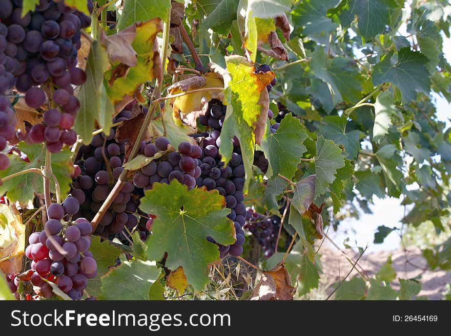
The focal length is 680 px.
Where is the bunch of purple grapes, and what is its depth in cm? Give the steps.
Pixel: (103, 181)
Edges: (100, 133), (109, 239)
Span in pixels = √((109 − 100)² + (239 − 133)²) = 106 px
True span ≈ 13.9 cm
Depth = focal length × true span ÷ span in pixels = 680 × 13.9 ÷ 106 = 89.2 cm
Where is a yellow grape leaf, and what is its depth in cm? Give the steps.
Pixel: (142, 66)
Edges: (115, 109), (161, 21)
Span in pixels = √((161 − 115)² + (109 − 21)²) = 99 px
True span ≈ 10.5 cm
Depth = focal length × true span ÷ span in pixels = 680 × 10.5 ÷ 99 = 72.1 cm
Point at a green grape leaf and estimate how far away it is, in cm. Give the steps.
Pixel: (243, 109)
Edges: (244, 191), (246, 59)
Span in pixels = √((246 − 244)² + (191 − 59)²) = 132 px
True span ≈ 15.6 cm
Depth = focal length × true span ÷ span in pixels = 680 × 15.6 ÷ 132 = 80.4 cm
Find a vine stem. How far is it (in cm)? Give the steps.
Pixel: (140, 134)
Edges: (92, 230), (169, 9)
Span in pixels = √((169 − 92)² + (230 − 9)²) = 234 px
True span ≈ 28.8 cm
Depth = focal length × true span ÷ span in pixels = 680 × 28.8 ÷ 234 = 83.7 cm
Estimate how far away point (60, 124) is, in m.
0.662
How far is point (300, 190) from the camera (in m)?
1.000
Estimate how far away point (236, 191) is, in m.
0.929
